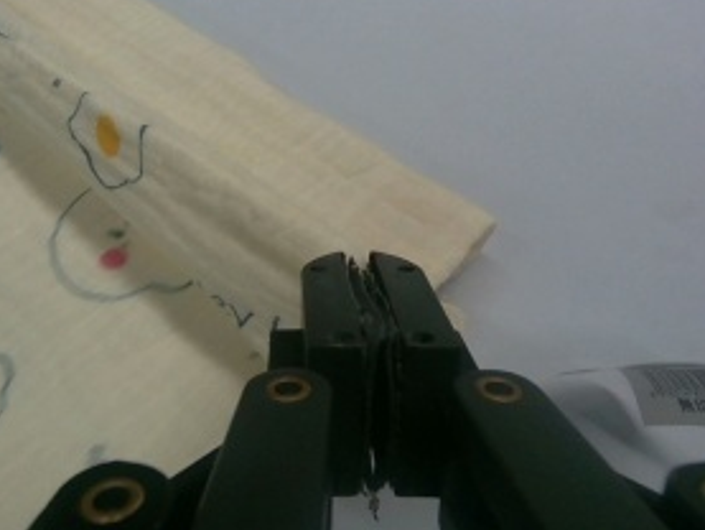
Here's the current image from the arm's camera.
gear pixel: No gear in this image
3D dist the point at (551,439) to the point at (319,286): 44 mm
the point at (673,85) distance from viewpoint: 219 mm
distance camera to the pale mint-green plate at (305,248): Not in the image
